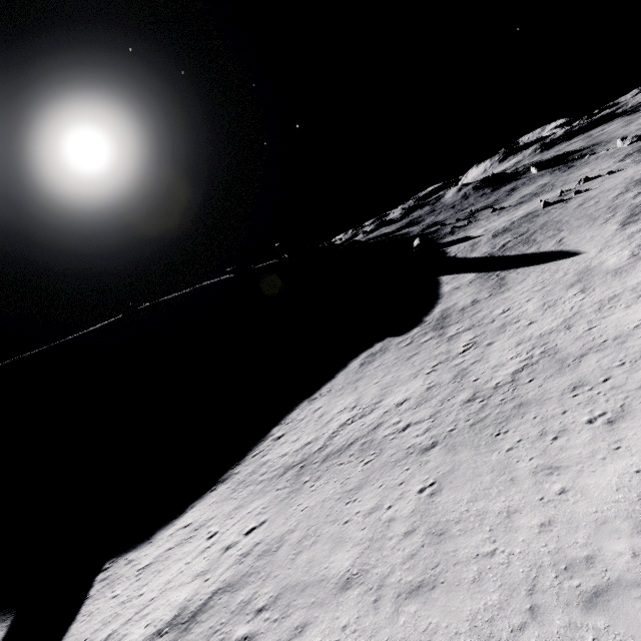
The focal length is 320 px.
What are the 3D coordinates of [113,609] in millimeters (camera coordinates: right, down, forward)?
(-10799, 15087, 16734)

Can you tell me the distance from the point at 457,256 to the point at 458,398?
4029cm

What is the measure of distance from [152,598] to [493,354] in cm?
2314

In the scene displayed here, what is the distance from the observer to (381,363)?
96.7 ft

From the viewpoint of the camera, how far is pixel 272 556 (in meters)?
13.7

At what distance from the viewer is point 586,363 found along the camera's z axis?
14.9m

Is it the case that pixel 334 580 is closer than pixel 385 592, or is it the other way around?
pixel 385 592

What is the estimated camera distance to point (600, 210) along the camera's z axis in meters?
36.5

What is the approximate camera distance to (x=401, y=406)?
20.2 metres

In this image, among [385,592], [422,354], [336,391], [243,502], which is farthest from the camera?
[336,391]

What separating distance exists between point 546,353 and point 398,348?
1437 cm

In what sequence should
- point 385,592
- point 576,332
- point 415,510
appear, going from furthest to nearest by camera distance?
point 576,332
point 415,510
point 385,592

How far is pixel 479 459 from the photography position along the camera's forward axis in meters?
12.5

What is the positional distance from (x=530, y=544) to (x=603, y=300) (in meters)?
18.0

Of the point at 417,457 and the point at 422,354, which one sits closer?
the point at 417,457

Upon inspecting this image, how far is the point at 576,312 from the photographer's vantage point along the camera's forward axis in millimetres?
20281

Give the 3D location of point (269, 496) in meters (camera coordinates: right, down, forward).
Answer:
(-2.96, 10.29, 18.77)

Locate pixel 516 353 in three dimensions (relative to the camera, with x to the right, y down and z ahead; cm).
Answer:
(1179, 196, 1930)

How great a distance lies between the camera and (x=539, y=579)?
7770 mm

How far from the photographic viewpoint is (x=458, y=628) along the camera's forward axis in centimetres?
766

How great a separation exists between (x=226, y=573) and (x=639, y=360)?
20.0 metres

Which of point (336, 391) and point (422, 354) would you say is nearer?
point (422, 354)

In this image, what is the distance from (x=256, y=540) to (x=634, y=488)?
14.7 meters
